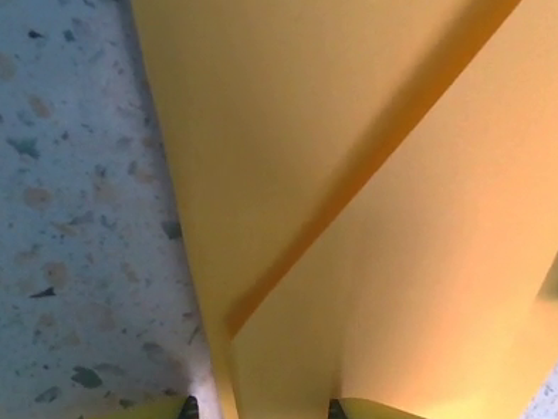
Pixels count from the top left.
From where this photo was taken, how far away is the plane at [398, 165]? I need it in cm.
8.4cm.
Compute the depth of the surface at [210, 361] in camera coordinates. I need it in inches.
3.6in.
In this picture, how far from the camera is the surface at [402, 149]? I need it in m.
0.083m.
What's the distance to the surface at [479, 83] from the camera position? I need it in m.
0.084m.
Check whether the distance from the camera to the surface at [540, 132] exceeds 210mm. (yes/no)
No.
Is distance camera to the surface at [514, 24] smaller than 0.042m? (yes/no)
No.
